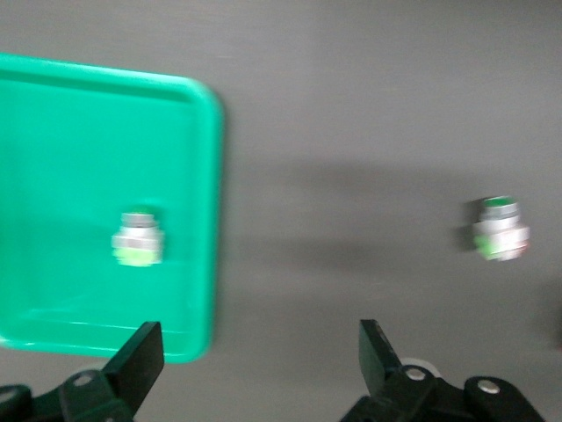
Point (x=225, y=66) vs point (x=174, y=396), which is nearer the lens?
point (x=225, y=66)

Point (x=255, y=317) vs point (x=241, y=25), which is nearer the lens?
point (x=241, y=25)

Point (x=485, y=340) vs point (x=496, y=63), which is nearer the lens?
point (x=496, y=63)

What is the distance between the camera and the tray at (x=71, y=132) in inches?
13.8

